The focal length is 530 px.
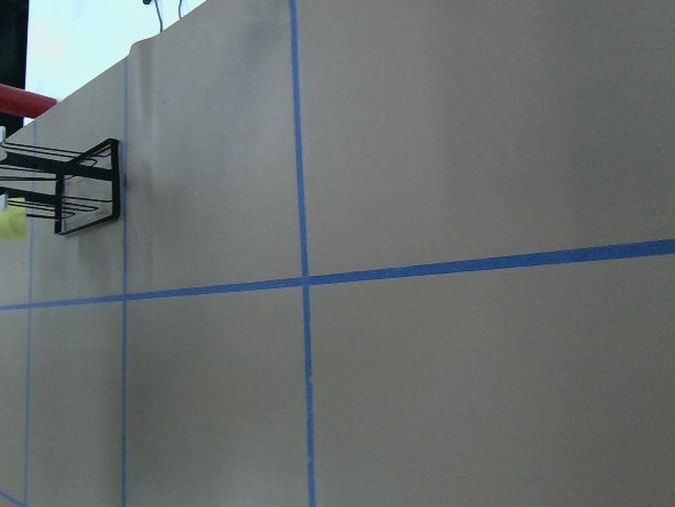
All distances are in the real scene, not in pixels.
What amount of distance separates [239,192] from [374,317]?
255mm

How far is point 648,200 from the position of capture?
356 millimetres

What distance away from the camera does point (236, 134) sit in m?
0.666

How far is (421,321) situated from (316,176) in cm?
19.9

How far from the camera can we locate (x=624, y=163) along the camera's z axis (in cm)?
36.7

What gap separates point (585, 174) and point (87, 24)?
51.15 inches

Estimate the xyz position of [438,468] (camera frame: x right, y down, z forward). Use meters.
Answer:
(0.086, 0.183, 0.450)

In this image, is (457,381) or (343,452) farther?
(343,452)

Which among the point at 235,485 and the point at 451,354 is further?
the point at 235,485

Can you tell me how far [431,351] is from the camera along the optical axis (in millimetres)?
461

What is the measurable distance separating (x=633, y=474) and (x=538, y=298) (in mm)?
133

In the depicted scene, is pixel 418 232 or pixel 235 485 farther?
pixel 235 485

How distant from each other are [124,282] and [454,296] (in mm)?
585

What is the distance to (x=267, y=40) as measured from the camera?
63.7 cm

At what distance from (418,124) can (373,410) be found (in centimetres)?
27.0

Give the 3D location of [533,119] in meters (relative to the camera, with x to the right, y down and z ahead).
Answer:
(0.154, -0.105, 0.412)

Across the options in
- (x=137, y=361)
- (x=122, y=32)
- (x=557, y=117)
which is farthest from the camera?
(x=122, y=32)

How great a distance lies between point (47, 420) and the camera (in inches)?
39.77

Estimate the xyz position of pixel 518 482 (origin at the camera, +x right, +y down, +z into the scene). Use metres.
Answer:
(0.139, 0.175, 0.403)

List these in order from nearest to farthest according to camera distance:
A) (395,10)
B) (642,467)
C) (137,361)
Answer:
(642,467) → (395,10) → (137,361)

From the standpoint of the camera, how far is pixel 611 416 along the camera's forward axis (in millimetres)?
363

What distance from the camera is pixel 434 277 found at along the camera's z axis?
1.520ft

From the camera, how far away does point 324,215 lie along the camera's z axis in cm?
55.6
